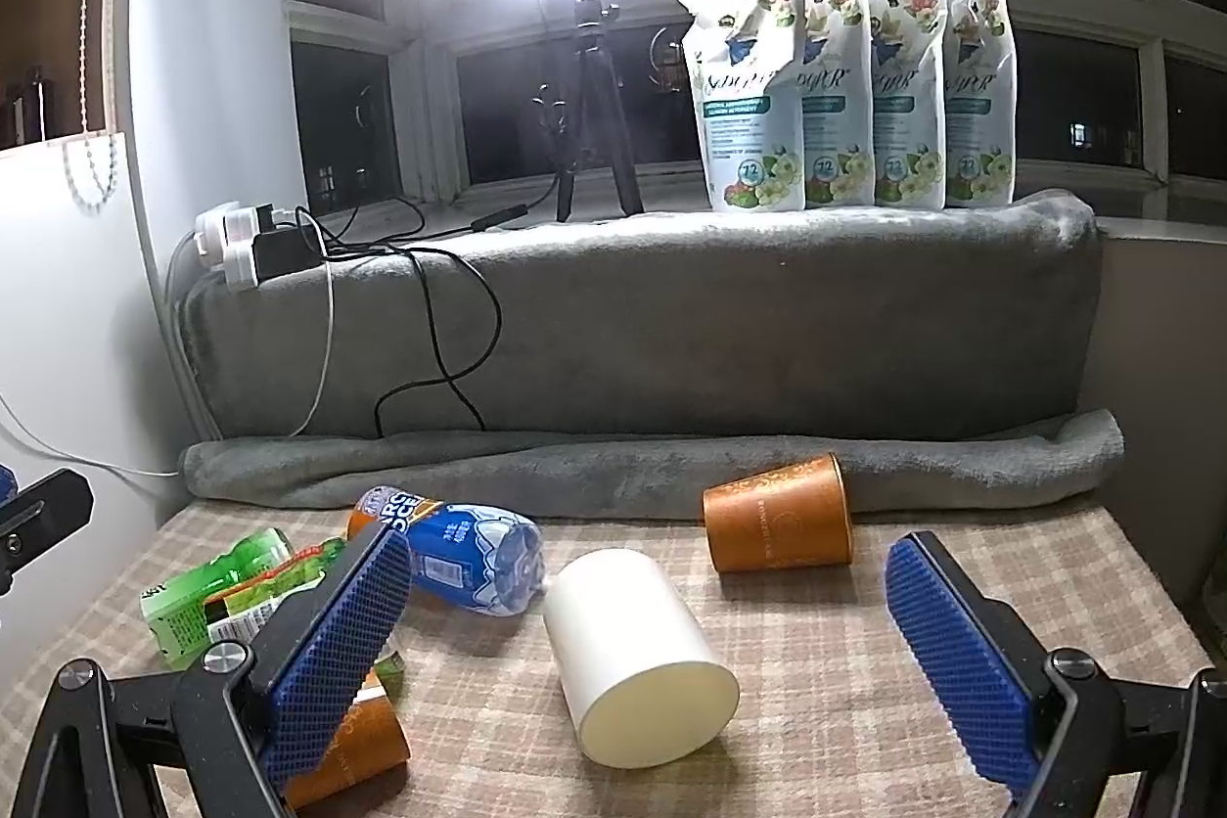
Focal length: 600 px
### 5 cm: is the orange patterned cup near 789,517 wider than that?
yes

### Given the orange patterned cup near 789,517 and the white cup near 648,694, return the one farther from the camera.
orange patterned cup

